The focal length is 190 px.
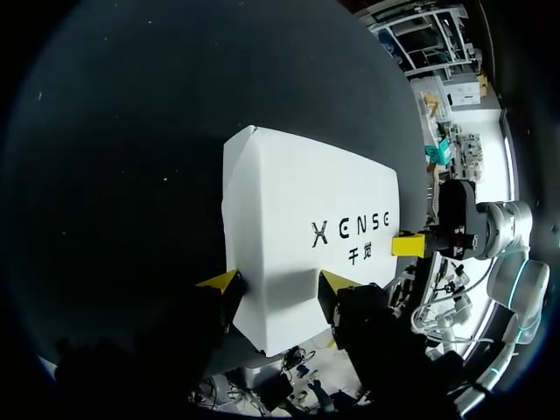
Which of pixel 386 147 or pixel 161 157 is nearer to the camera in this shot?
pixel 161 157

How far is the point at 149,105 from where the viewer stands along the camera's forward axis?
85 millimetres

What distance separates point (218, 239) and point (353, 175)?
11.3 centimetres

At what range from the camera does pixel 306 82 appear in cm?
16.1

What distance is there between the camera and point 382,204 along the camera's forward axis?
0.554ft

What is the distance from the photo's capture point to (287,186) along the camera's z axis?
9.7 centimetres

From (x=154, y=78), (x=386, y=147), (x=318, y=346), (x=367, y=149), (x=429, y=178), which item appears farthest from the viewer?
(x=318, y=346)

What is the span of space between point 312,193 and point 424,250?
166 millimetres

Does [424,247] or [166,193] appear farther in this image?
[424,247]

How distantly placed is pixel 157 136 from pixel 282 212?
0.304 feet

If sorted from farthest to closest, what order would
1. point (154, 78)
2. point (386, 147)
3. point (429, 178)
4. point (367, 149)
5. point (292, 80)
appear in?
1. point (429, 178)
2. point (386, 147)
3. point (367, 149)
4. point (292, 80)
5. point (154, 78)

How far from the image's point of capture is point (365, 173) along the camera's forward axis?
14.9 centimetres

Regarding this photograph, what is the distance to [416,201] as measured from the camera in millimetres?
399

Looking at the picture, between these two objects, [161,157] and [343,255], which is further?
[343,255]

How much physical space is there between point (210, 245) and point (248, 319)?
0.056 metres

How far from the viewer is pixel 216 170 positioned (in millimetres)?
117

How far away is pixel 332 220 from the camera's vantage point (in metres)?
0.116

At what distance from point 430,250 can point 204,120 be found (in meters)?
0.265

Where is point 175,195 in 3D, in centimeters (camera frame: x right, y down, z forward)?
(-6.6, -0.6, 10.2)

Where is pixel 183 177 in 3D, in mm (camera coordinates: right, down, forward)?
(-62, -18, 105)

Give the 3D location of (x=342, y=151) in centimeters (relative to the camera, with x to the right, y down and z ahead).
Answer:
(4.7, -4.2, 13.3)

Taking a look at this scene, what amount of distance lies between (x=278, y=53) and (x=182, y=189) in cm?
15.9

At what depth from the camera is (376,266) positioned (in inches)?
6.58
